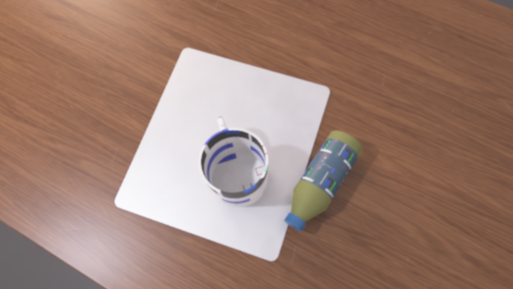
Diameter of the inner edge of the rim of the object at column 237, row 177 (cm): 8.8 centimeters
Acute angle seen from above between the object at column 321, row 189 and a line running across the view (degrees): 56 degrees
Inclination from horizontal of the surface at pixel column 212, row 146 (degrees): 90 degrees
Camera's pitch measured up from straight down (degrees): 20 degrees
